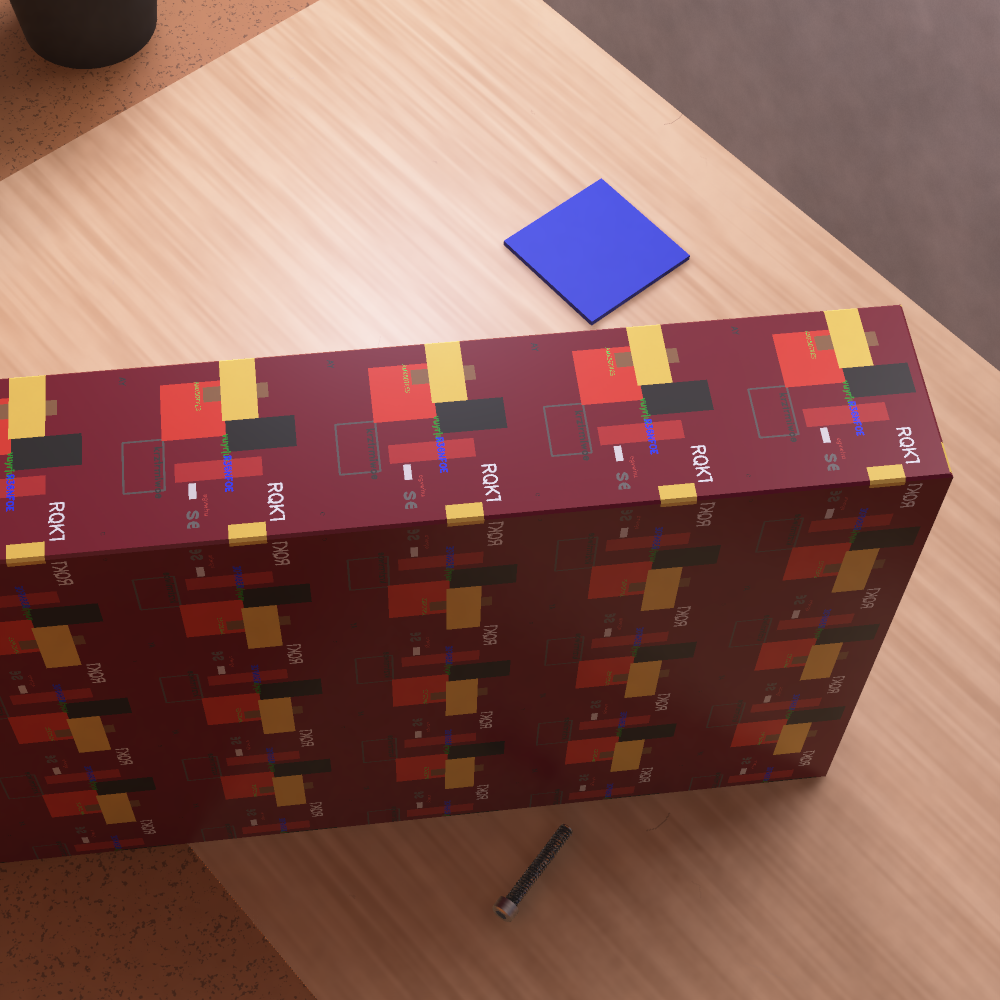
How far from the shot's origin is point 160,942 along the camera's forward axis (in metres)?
0.597

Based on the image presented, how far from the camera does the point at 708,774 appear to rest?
61.9 cm

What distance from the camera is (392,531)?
1.524 feet

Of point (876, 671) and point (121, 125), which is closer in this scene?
point (876, 671)

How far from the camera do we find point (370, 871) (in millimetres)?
611

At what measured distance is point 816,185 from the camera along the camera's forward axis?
1218mm

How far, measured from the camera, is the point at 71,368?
0.716m

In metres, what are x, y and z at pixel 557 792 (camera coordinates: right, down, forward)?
(0.019, 0.096, 0.616)

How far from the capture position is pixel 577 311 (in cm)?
73.6

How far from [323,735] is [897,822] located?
0.201 metres

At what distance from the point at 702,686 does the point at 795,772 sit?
0.083 m

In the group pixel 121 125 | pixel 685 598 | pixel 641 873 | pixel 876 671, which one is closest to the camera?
pixel 685 598

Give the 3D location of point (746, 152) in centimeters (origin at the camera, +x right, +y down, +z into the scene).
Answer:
(16.7, -23.6, 127.1)

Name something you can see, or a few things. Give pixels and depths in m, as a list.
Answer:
- bolt [531, 875]: 0.606 m

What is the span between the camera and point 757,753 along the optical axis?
0.609 m

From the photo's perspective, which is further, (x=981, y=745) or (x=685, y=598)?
(x=981, y=745)

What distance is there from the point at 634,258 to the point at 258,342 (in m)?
0.154

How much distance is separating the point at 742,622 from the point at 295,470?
14.0 cm
